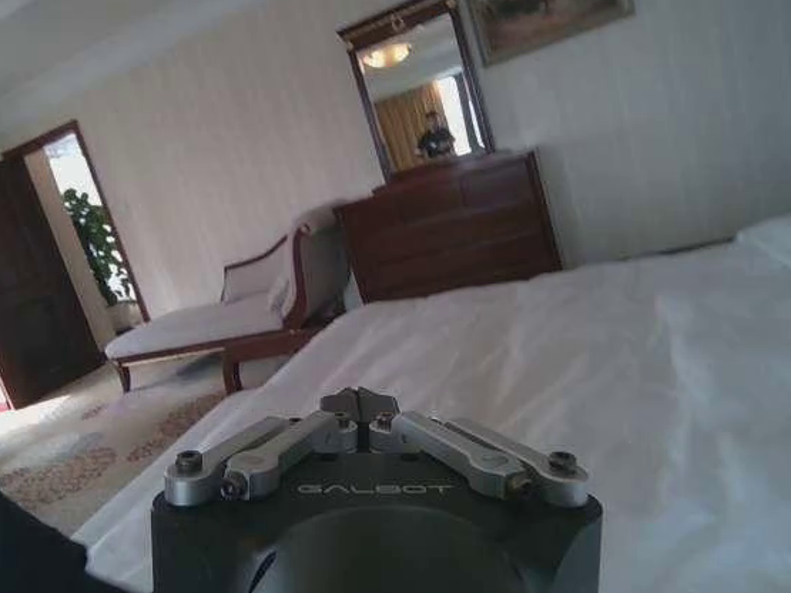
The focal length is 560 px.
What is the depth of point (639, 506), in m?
0.59
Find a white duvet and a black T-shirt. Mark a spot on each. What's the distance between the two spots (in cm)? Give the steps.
White duvet: pixel (646, 365), depth ≈ 87.5 cm
Black T-shirt: pixel (438, 143), depth ≈ 336.8 cm
Offset in the image plane ≈ 95.8 cm
Depth offset = 336.8 − 87.5 = 249.3 cm
Total distance = √(offset in the image plane² + depth offset²) = √(95.8² + 249.3²) = 267.1 cm
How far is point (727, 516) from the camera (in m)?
0.54
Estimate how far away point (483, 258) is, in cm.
302.3
